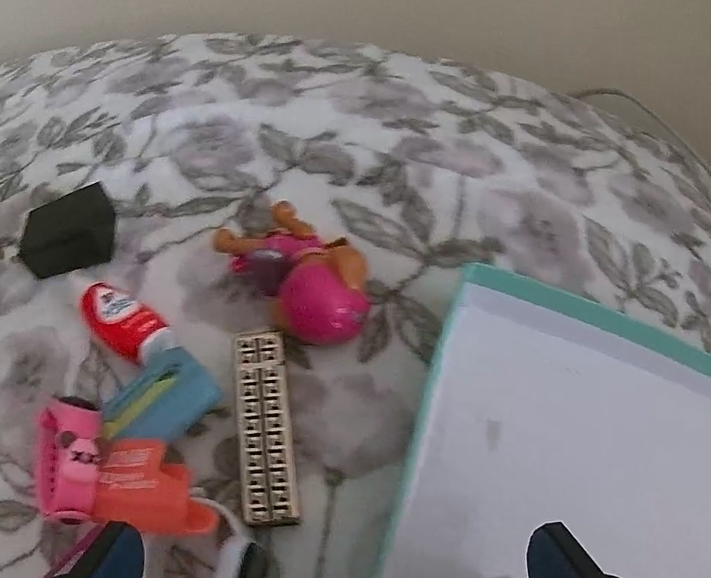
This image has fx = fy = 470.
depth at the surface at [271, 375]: 19 centimeters.
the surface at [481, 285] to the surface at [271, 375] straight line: 10 centimeters.
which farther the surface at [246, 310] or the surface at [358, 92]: The surface at [358, 92].
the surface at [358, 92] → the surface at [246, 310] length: 21 centimeters.
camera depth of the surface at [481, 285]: 21 centimeters.
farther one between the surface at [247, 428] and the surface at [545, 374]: The surface at [545, 374].
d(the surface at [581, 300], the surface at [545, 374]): 4 centimeters.
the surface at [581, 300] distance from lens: 20 centimeters.
